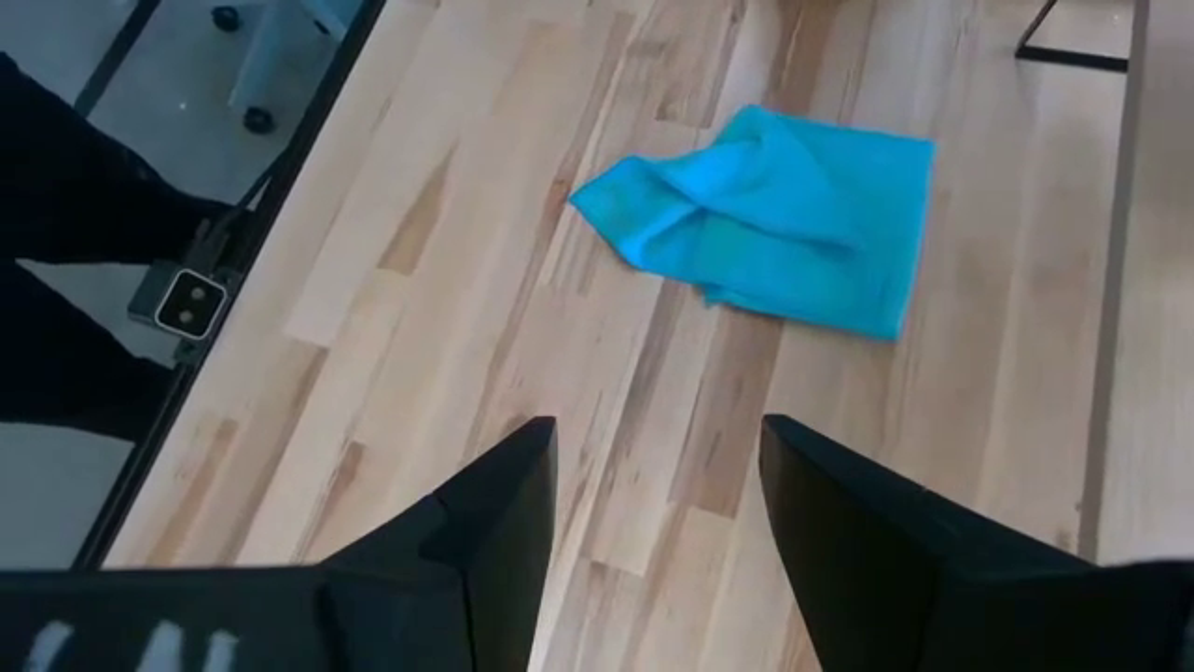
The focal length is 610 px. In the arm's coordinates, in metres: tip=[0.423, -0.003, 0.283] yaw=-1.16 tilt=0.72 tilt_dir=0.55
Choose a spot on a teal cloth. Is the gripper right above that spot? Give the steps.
Teal cloth: at (777, 217)
Going straight down, the gripper lands at: (681, 526)
Offset right in the picture ≈ 0.071 m
Offset up in the picture ≈ 0.198 m
Picture right, in the arm's axes = (cos(yaw), sin(yaw)) = (cos(-1.16), sin(-1.16)) = (0.399, -0.917)
Picture up, in the arm's axes = (-sin(yaw), cos(yaw)) = (0.917, 0.399)
Move = offset right × picture right + offset up × picture up = 0.071 × (0.399, -0.917) + 0.198 × (0.917, 0.399) = (0.210, 0.014) m
Goal = tip + move = (0.423, -0.003) + (0.210, 0.014) = (0.633, 0.011) m
Length of the move = √(0.210² + 0.014²) = 0.210 m
Lined up (within 0.02 m)? 0.210 ≥ 0.02, so no
